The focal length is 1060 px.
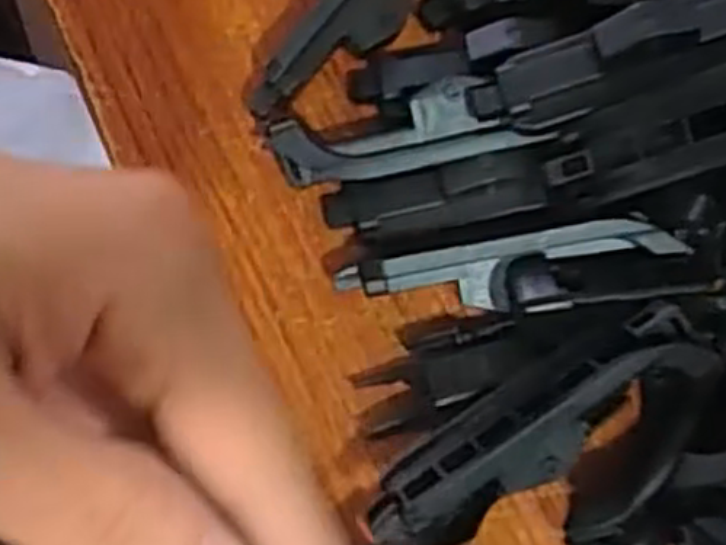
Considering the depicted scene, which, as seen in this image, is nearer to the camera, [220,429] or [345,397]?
[220,429]

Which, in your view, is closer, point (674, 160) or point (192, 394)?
point (192, 394)

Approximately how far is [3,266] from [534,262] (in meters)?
0.119

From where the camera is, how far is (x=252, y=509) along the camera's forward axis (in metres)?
0.154

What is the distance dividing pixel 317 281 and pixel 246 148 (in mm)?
35

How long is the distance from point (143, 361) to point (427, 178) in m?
0.097

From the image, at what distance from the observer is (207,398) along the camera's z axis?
15.1 centimetres

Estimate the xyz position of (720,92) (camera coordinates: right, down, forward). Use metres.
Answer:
(0.070, -0.035, 0.209)

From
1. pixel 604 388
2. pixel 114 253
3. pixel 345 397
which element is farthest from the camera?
pixel 345 397

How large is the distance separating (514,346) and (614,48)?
0.064m

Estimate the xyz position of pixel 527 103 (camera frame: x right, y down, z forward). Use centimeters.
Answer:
(3.4, -3.5, 21.8)

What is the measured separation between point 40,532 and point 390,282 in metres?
0.103

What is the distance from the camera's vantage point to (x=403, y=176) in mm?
229

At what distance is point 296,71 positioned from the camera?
23.1 cm

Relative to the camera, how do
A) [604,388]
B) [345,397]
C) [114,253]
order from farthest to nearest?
[345,397]
[604,388]
[114,253]

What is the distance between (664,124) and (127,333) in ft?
0.391

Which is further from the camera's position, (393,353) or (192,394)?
(393,353)

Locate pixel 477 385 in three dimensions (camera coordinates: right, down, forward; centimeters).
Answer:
(2.4, 2.4, 22.1)

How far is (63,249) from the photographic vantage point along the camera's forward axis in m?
0.143

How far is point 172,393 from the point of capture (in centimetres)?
15.0

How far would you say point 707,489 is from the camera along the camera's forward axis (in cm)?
20.3

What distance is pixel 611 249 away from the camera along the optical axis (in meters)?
0.226

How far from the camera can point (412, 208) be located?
233 mm
